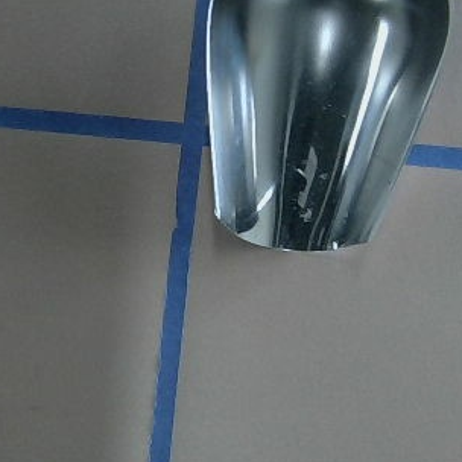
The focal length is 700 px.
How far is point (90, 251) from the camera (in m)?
0.336
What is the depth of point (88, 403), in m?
0.339
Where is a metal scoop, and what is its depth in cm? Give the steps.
Position in the image: (327, 17)
Opposite edges: (207, 50), (441, 50)
Apparent size = 441 − 207 = 234 px
True size ≈ 9.5 cm
Distance = focal length × true size / apparent size = 700 × 9.5 / 234 = 28.4 cm
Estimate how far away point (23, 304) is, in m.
0.339
